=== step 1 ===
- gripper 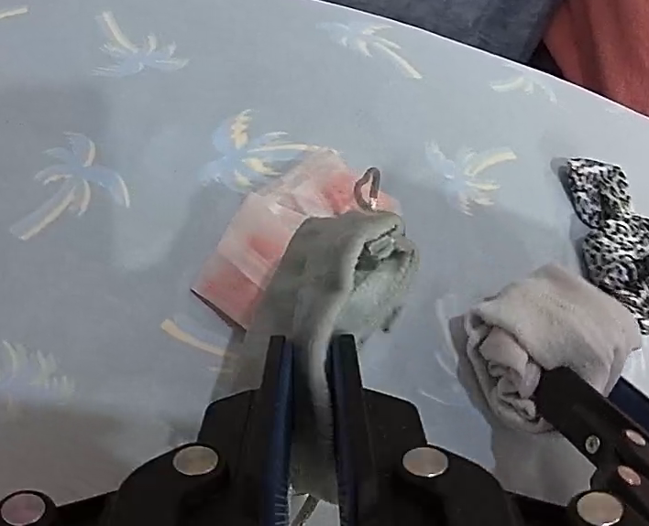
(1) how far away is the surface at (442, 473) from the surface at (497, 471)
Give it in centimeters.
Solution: Somewhere around 13.3cm.
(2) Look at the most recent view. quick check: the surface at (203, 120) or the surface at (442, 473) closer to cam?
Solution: It looks like the surface at (442, 473) is nearer.
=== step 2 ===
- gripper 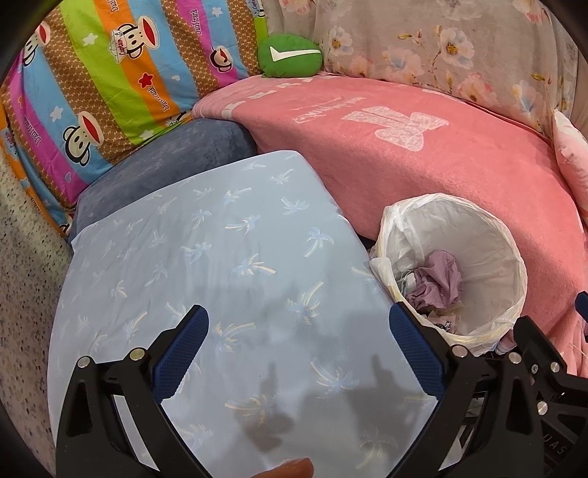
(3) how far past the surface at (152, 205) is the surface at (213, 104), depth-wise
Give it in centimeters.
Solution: Just about 36.8cm.
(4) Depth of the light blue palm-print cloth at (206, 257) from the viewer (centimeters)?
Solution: Somewhere near 31.6cm.
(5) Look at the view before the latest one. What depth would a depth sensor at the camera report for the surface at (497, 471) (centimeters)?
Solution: Somewhere near 19.3cm.
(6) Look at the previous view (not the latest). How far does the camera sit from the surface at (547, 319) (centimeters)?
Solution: Somewhere near 18.4cm.
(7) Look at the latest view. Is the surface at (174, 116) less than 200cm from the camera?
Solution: Yes
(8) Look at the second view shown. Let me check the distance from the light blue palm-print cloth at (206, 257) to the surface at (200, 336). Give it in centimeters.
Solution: 23.6cm or so.
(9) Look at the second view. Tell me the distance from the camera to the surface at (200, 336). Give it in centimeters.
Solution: About 9.8cm.
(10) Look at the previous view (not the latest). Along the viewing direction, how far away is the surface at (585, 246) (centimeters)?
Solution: It's about 24.5cm away.
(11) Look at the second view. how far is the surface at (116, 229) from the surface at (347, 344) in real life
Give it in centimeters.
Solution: Around 53.8cm.
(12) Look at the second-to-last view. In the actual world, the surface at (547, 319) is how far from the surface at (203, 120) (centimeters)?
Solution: 15.8cm
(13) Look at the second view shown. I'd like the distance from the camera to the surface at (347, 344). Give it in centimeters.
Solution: Estimated at 21.5cm.
